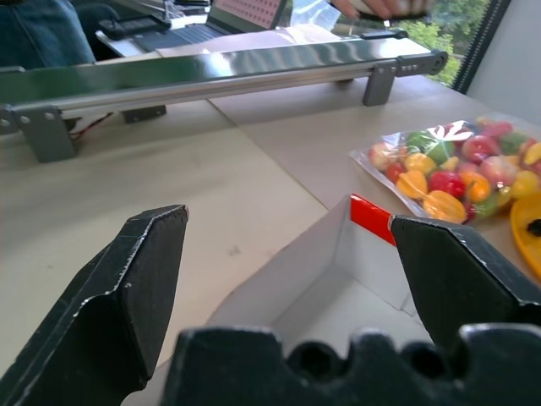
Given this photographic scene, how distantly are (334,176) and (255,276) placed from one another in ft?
0.746

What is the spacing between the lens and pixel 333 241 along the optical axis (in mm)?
253

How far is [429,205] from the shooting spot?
31.1 cm

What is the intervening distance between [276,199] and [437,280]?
274mm

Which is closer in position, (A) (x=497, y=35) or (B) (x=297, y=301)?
(B) (x=297, y=301)

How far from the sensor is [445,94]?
569mm

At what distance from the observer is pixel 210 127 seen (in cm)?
44.5

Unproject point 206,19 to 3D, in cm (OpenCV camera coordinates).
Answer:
(-17.7, -54.7, 99.0)

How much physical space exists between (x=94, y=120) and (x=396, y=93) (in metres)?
0.467

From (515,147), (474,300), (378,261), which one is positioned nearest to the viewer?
(474,300)

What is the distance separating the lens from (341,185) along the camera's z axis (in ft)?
1.216

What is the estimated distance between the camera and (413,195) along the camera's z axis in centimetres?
32.7

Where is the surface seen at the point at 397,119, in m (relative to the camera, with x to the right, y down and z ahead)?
(0.194, -0.122, 0.490)

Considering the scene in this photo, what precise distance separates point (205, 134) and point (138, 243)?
0.381 metres

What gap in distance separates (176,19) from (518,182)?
1.010m

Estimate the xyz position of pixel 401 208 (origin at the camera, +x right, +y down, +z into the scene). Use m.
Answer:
(0.141, 0.006, 0.347)

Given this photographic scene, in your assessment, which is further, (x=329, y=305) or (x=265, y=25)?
(x=265, y=25)

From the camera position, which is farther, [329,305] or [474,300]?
[329,305]

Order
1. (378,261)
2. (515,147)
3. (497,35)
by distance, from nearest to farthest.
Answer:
(378,261), (515,147), (497,35)

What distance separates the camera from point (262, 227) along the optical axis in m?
0.317

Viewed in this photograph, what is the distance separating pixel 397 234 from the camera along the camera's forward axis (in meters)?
0.100

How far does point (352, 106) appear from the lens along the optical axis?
51.3cm

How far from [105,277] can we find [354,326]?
22.1cm
